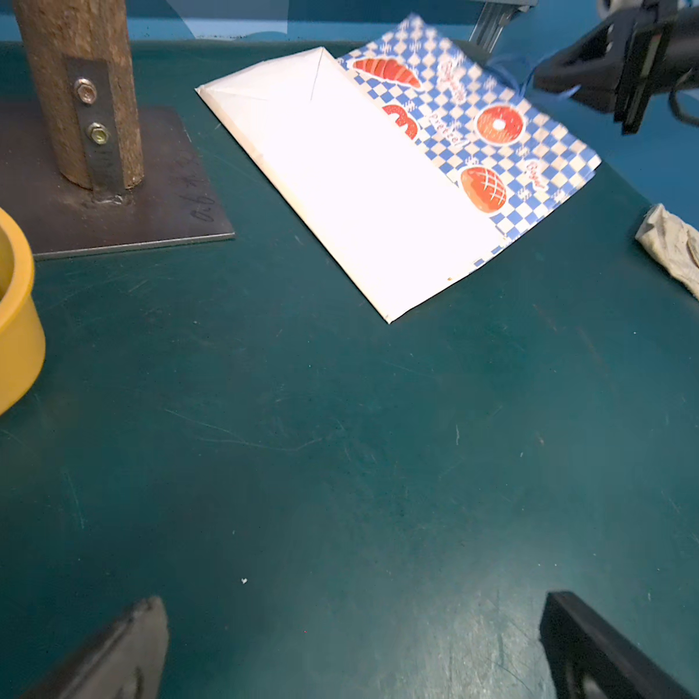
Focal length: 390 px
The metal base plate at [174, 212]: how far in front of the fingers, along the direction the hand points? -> ~22.3 cm
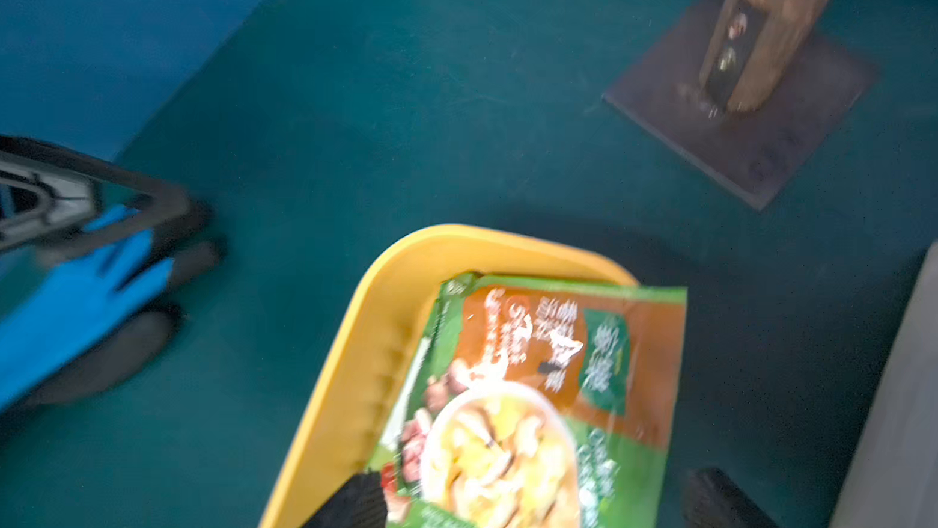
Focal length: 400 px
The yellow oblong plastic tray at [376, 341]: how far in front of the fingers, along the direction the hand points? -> ~13.6 cm
